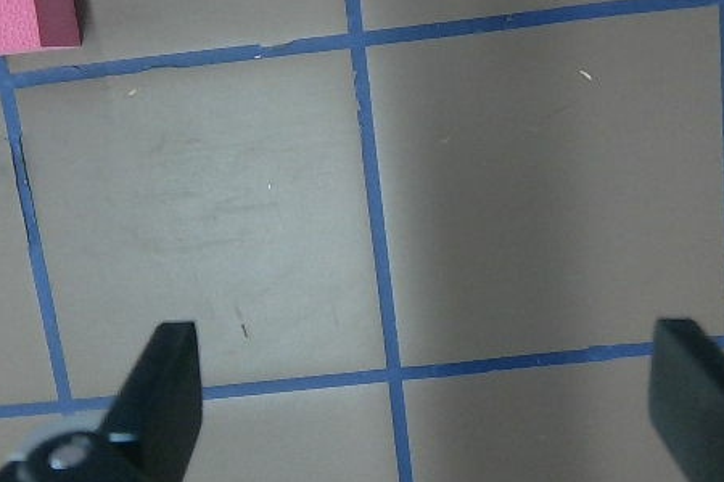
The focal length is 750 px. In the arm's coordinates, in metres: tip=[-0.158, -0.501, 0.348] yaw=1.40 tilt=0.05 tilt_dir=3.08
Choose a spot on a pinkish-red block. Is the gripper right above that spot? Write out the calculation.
Pinkish-red block: pixel (2, 2)
Going straight down, the gripper lands at: (403, 126)
Error right in the picture ≈ -0.235 m
Error up in the picture ≈ 0.086 m
Picture right, in the arm's axes = (cos(yaw), sin(yaw)) = (cos(1.40), sin(1.40)) = (0.170, 0.985)
Picture up, in the arm's axes = (-sin(yaw), cos(yaw)) = (-0.985, 0.170)
Move = error right × picture right + error up × picture up = -0.235 × (0.170, 0.985) + 0.086 × (-0.985, 0.170) = (-0.125, -0.217) m
New position = tip + move = (-0.158, -0.501) + (-0.125, -0.217) = (-0.283, -0.718) m
Length of the move = √((-0.125)² + (-0.217)²) = 0.250 m
Lined up (within 0.02 m)? 0.250 ≥ 0.02, so no
